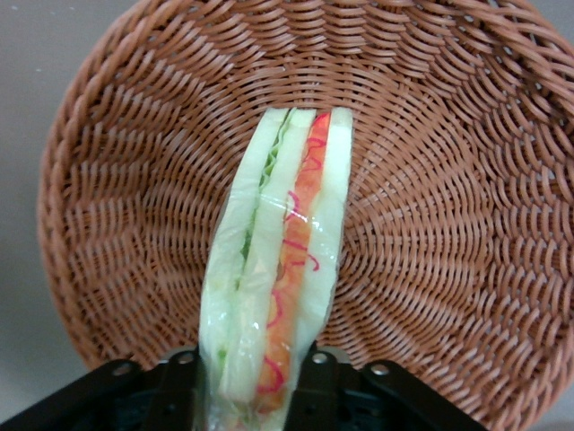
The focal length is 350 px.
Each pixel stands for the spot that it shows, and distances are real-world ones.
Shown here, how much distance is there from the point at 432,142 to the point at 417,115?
1.8cm

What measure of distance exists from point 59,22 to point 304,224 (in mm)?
204

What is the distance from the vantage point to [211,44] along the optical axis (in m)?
0.178

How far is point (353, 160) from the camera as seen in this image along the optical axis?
8.01 inches

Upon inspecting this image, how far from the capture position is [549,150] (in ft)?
0.546

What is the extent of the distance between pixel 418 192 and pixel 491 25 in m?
0.089

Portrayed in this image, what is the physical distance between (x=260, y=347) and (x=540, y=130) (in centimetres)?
16.1

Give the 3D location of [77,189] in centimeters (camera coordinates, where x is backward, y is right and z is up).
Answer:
(-18.6, -11.4, 1.7)

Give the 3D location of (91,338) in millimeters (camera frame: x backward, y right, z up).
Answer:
(-201, -115, -69)

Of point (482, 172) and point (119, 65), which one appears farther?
point (482, 172)

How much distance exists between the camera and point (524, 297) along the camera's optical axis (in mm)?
193

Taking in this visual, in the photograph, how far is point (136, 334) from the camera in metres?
0.219

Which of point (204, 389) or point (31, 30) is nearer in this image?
point (204, 389)

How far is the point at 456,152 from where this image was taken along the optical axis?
0.197m

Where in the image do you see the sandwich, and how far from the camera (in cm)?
[278, 269], 13.7 cm

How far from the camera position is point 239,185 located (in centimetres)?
15.8

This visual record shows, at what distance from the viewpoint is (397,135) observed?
0.199m

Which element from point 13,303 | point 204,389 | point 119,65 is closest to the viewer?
point 204,389
